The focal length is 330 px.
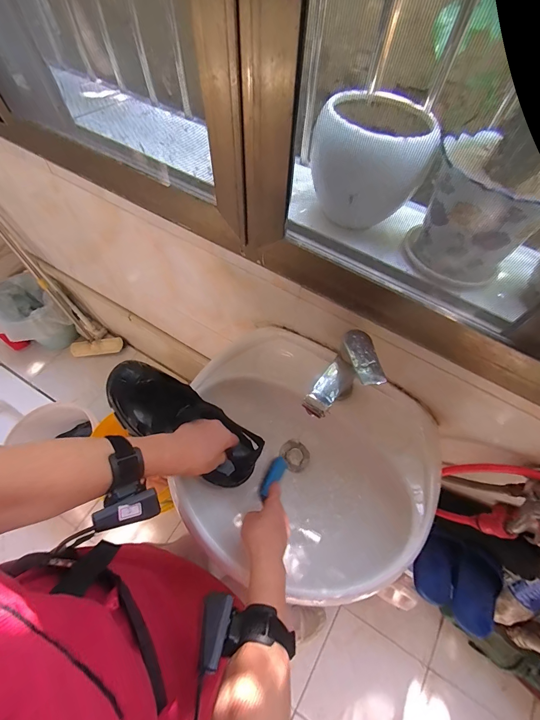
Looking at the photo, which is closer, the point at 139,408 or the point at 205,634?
the point at 205,634

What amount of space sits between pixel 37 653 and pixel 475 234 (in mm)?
579

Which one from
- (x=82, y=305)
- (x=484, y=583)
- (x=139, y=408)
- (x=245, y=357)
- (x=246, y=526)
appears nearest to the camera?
(x=246, y=526)

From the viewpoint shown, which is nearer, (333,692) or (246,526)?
(246,526)

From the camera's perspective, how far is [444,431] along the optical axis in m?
0.64

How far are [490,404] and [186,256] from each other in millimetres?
611

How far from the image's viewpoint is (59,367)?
140.5 cm

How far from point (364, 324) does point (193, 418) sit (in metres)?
0.30

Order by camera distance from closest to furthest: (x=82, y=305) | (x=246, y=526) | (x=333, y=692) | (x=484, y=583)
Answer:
(x=246, y=526), (x=484, y=583), (x=333, y=692), (x=82, y=305)

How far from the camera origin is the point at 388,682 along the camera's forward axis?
98.3 centimetres

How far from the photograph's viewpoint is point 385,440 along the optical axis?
0.60 m

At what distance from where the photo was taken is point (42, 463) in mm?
318

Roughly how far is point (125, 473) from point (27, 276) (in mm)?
1244

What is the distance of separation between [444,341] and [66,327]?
1394 millimetres

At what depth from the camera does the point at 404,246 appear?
540 mm

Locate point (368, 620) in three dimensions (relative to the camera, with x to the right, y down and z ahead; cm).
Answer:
(30.6, 80.9, 102.6)

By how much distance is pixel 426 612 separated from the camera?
3.320 ft

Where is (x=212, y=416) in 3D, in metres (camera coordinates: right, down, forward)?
(-0.090, 0.088, 0.520)

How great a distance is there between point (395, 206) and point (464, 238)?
0.12 metres

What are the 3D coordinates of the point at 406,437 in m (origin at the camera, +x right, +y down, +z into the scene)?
(0.240, 0.137, 0.582)

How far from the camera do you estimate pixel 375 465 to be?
1.963 ft

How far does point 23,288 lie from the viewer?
128.2cm

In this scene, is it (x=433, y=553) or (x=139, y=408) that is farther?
(x=433, y=553)
